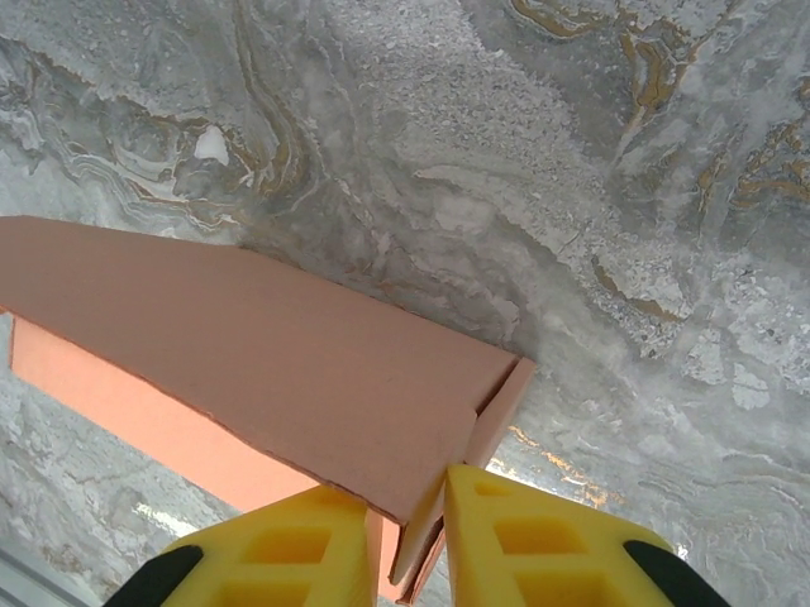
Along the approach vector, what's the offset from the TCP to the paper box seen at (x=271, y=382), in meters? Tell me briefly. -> Approximately 0.017 m.
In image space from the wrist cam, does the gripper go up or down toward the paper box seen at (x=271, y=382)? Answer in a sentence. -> It has to go up to point at the paper box seen at (x=271, y=382).
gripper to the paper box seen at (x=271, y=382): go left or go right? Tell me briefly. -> left
